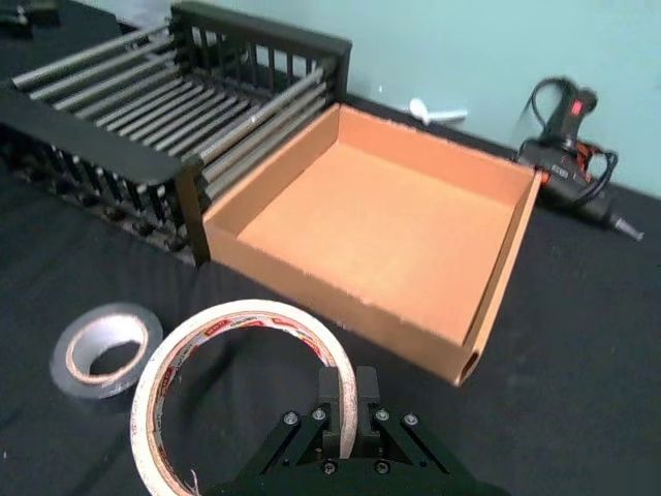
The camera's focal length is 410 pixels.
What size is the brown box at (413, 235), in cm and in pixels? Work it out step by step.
Physical size: about 20.3 cm
Opposite edges: (265, 159), (507, 284)
Size in pixels = sqrt((507 - 265)^2 + (284 - 159)^2) = 272 px
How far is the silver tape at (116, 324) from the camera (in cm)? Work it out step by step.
Physical size: about 5.9 cm
Opposite edges: (74, 398), (132, 303)
Size in pixels = sqrt((132 - 74)^2 + (398 - 303)^2) = 111 px
Distance from the camera = focal length * physical size / size in pixels = 410 * 5.9 / 111 = 21.8 cm
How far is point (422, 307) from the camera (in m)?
0.29
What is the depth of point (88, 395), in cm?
20.7
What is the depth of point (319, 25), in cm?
48.4
